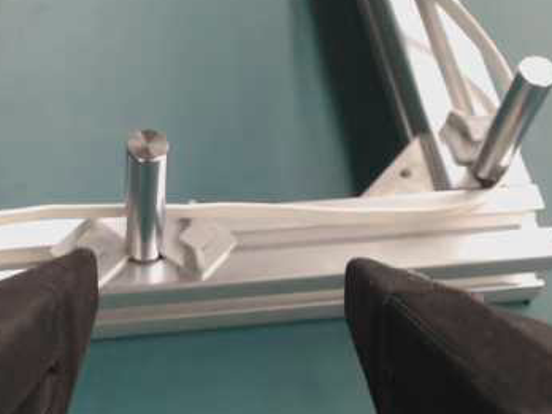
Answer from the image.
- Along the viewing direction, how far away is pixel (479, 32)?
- About 403 mm
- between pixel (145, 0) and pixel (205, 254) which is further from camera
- Pixel (145, 0)
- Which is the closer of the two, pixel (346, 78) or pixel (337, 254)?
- Pixel (337, 254)
